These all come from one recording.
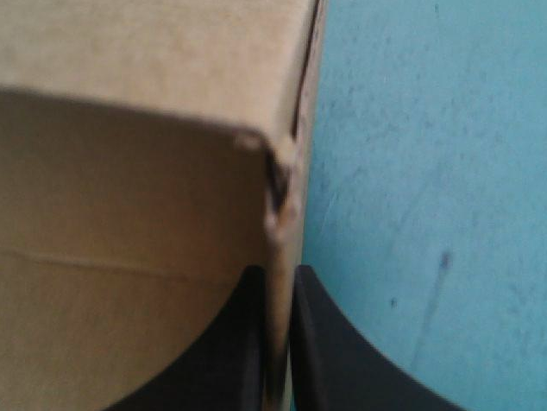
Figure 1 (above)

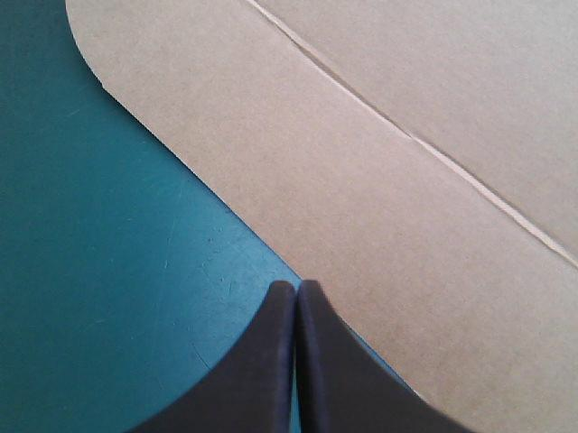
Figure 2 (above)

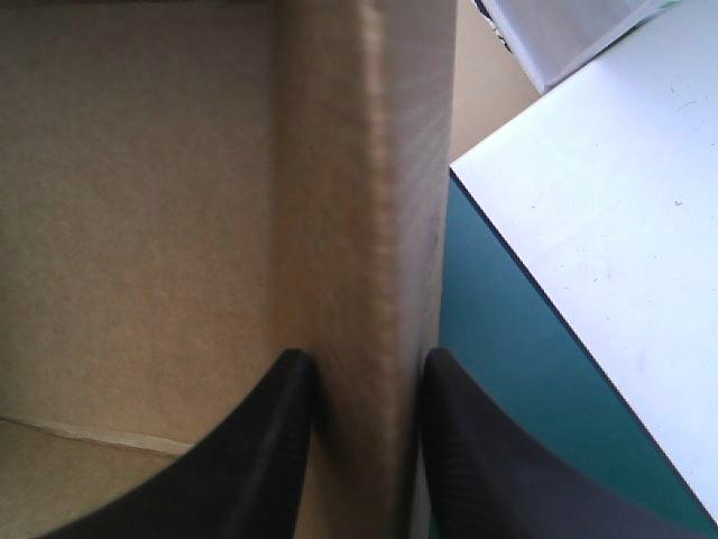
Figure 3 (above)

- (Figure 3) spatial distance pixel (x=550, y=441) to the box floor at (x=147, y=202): 21 cm
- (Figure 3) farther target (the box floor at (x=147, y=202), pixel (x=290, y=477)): the box floor at (x=147, y=202)
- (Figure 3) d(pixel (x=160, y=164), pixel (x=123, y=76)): 3 cm
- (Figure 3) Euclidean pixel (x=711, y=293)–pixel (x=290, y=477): 34 cm
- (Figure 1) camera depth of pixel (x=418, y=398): 6 cm
